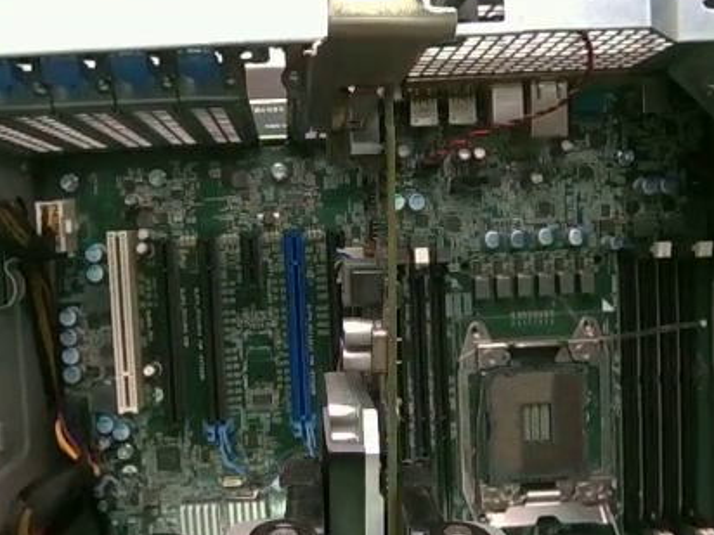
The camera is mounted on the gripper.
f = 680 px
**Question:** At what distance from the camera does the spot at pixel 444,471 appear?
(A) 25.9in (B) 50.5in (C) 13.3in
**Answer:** C

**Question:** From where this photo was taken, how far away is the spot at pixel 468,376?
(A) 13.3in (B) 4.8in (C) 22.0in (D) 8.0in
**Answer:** A

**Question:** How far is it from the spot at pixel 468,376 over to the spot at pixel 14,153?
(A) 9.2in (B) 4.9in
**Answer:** A

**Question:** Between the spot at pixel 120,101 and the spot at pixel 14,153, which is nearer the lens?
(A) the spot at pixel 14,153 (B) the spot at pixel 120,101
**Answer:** B

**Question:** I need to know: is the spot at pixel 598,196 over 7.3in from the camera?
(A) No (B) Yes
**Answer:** B

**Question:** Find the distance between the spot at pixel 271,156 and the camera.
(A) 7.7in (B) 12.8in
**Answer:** B

